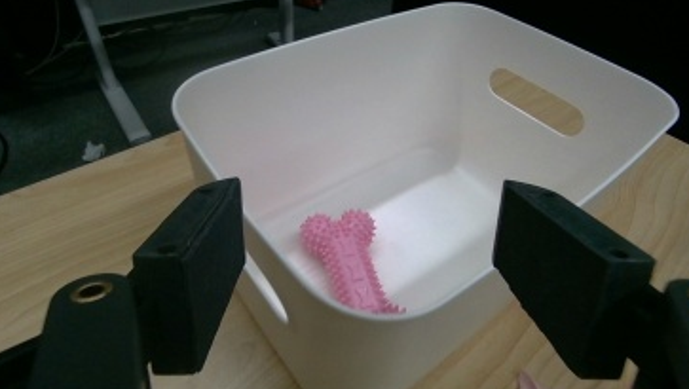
Prompt: If you measured from the camera, would the pink bone toy at (352, 266) or the bin at (403, 80) be closer?
Response: the pink bone toy

Prompt: Estimate depth: the point at (99, 139).
Response: 135.3cm

Prompt: Using depth, how far is the pink bone toy at (352, 266) from the bin at (403, 80)?
Response: 16.4cm

Prompt: Say whether the point at (464, 361) is located less than 10cm from the camera that shot this.
Response: no

Prompt: Relative to the camera, is the point at (672, 295) nearer than the point at (14, 319)?
Response: yes

Prompt: I want to know how far the point at (462, 306) is from the camera.
Response: 17.0cm

Prompt: Measure how far the point at (629, 215) and the point at (464, 361) are from each other.
Response: 23.2cm

Prompt: How far off is the point at (629, 215) from whoever took this picture?
Response: 38.9cm

